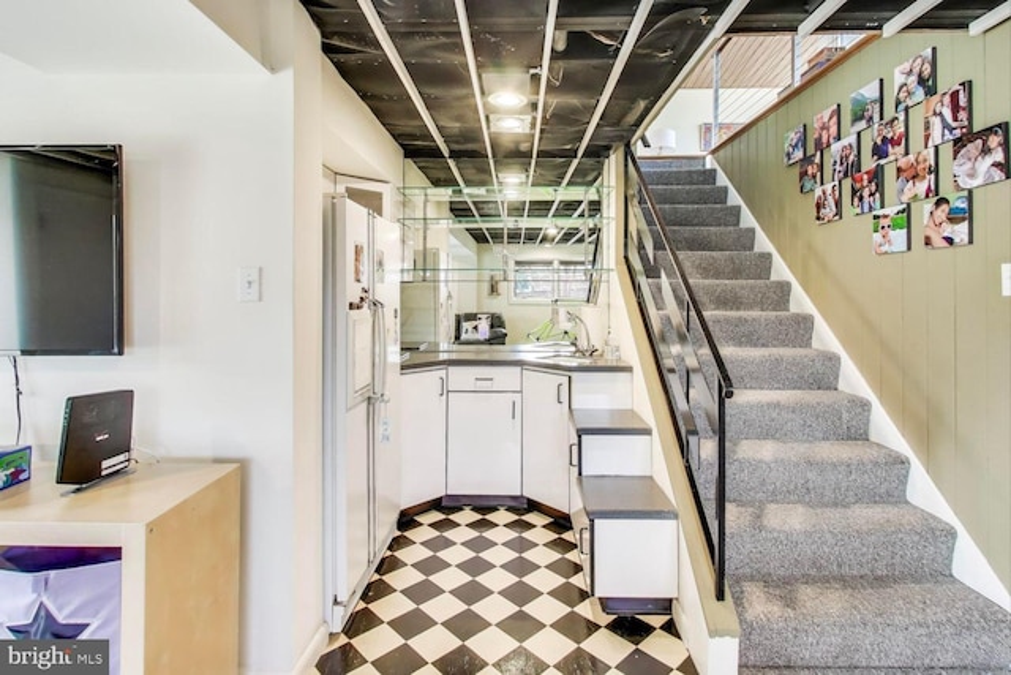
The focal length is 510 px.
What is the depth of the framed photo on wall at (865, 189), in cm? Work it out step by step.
Edge pixels: (867, 168), (867, 213)
Physical span ≈ 21.6 cm
Span in pixels = 213 - 168 = 45 px
Depth = focal length × physical span / span in pixels = 510 × 21.6 / 45 = 244.8 cm
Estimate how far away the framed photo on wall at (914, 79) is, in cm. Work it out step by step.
Edge pixels: (935, 47), (895, 110)
Physical span ≈ 31.6 cm
Span in pixels = √((935 - 895)² + (110 - 47)²) = 75 px
Depth = focal length × physical span / span in pixels = 510 × 31.6 / 75 = 214.9 cm
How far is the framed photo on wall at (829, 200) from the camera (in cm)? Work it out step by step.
Edge pixels: (827, 183), (828, 223)
Physical span ≈ 21.1 cm
Span in pixels = √((828 - 827)² + (223 - 183)²) = 40 px
Depth = focal length × physical span / span in pixels = 510 × 21.1 / 40 = 269.0 cm
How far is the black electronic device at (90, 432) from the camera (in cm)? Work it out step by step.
Edge pixels: (85, 394), (85, 486)
Physical span ≈ 26.7 cm
Span in pixels = 486 - 394 = 92 px
Depth = focal length × physical span / span in pixels = 510 × 26.7 / 92 = 148.0 cm
